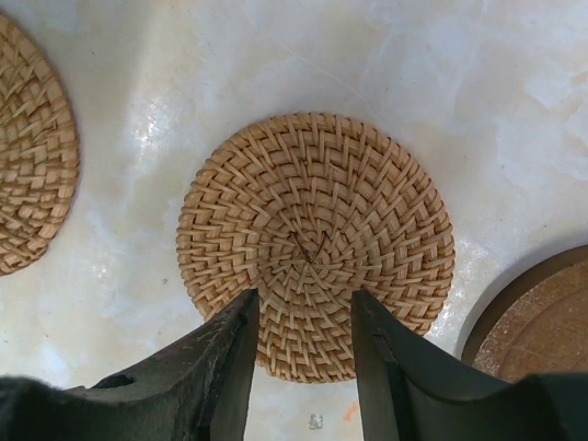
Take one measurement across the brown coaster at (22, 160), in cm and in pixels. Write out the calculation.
Actual span: about 8.4 cm
Edge pixels: (21, 34), (21, 267)
Apparent span = 267 - 34 = 233 px
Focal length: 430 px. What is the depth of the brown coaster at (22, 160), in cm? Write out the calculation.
Distance from the camera = focal length * actual span / apparent span = 430 * 8.4 / 233 = 15.5 cm
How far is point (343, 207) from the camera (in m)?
0.14
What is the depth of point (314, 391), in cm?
17.0
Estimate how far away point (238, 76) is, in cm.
14.2
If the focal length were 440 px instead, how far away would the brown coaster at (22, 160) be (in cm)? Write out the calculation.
Distance from the camera = focal length * actual span / apparent span = 440 * 8.4 / 233 = 15.9 cm
